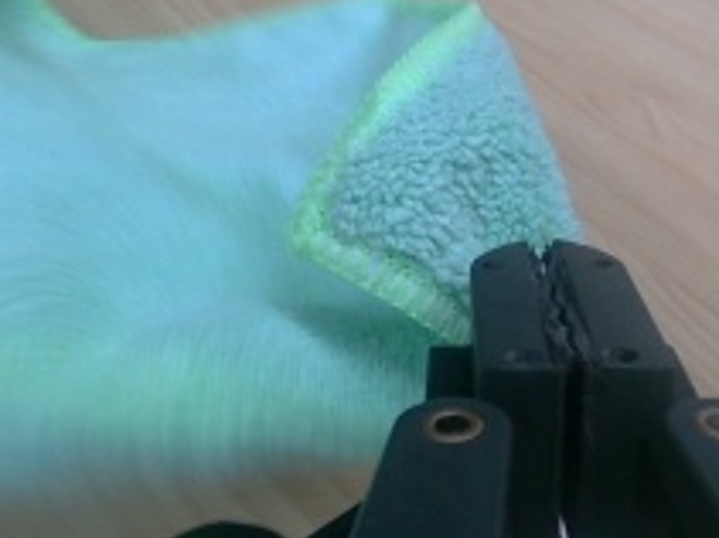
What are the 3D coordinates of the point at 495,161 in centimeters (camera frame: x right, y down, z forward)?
(3.0, -2.3, 15.8)

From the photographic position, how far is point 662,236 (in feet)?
0.758

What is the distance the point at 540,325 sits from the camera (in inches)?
3.50

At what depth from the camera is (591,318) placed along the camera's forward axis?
0.285ft

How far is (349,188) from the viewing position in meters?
0.155

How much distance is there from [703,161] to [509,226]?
0.456ft

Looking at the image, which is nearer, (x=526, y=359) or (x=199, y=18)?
(x=526, y=359)

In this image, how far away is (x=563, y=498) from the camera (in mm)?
82

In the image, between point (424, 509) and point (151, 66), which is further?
point (151, 66)

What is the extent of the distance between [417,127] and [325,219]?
0.104 ft

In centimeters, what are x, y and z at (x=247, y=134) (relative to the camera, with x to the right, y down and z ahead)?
(-3.7, -4.6, 26.2)

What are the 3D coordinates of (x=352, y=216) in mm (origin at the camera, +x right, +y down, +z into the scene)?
(-1, -11, 151)

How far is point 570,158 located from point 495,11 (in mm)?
84

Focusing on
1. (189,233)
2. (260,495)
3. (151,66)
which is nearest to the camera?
(260,495)

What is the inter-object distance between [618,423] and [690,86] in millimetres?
231

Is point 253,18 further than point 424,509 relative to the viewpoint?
Yes

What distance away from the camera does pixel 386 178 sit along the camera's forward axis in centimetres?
15.6

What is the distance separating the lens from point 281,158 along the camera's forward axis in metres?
0.251

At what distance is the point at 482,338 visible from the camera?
87 millimetres

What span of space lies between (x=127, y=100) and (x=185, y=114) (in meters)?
0.022

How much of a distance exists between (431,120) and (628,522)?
10.7 cm

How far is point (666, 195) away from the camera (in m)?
0.240

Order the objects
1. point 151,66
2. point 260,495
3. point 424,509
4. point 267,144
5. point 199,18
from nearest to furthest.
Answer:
point 424,509
point 260,495
point 267,144
point 151,66
point 199,18
